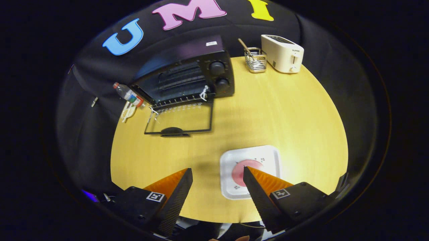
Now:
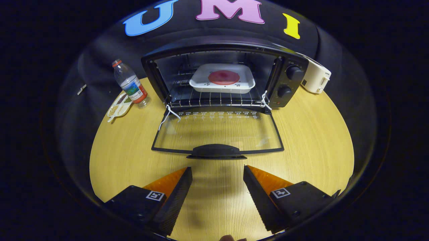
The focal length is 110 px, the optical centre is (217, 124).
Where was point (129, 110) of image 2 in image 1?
[135, 111]
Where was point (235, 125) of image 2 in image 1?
[192, 114]
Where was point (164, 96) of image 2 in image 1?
[149, 101]
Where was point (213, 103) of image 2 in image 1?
[178, 100]
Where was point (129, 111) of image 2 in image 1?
[135, 112]
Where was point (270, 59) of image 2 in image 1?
[198, 62]
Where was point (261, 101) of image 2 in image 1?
[204, 94]
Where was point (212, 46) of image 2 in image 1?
[153, 73]
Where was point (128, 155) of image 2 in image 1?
[136, 140]
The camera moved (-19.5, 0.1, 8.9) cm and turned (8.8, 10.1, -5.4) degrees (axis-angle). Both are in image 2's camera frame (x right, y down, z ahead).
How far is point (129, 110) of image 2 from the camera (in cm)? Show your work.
Same point in image 1: (135, 111)
Lens distortion: too large to triangulate
Estimated depth ~ 32.8 cm
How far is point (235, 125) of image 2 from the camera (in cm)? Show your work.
Same point in image 1: (192, 114)
Lens distortion: small
With the camera's turn undone = (192, 114) rotated by (-8.8, -10.1, 5.4) degrees = (171, 127)
Parallax in x = 171 - 235 = -64 px
Pixels from centre = 171 - 217 = -46 px
Depth = (focal length * move right - pixels from centre * move ahead) / parallax = (110 * (-19.5) - (-46) * 8.9) / (-64) = (-2145 - (-409.4)) / (-64) = -1735.6 / (-64) = 27.1 cm
